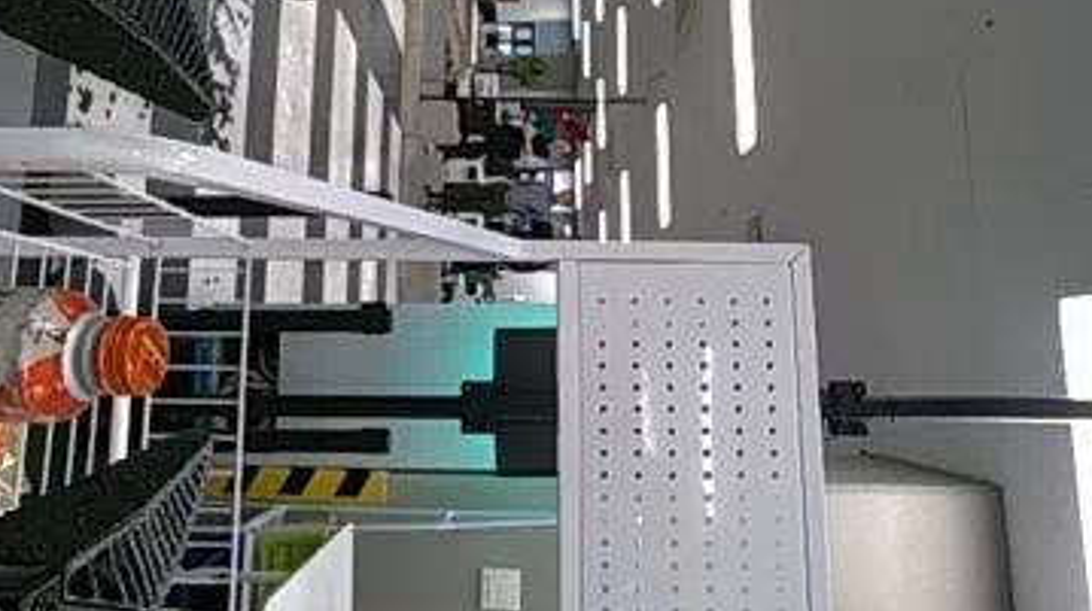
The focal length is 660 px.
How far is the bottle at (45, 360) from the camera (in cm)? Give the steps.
Actual size ≈ 6.0 cm
Opposite edges: (45, 290), (45, 421)
Apparent size = 421 - 290 = 131 px
Distance = focal length · actual size / apparent size = 660 · 6.0 / 131 = 30.2 cm
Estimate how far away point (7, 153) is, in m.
0.27
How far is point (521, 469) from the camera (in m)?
1.49
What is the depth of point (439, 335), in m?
2.25
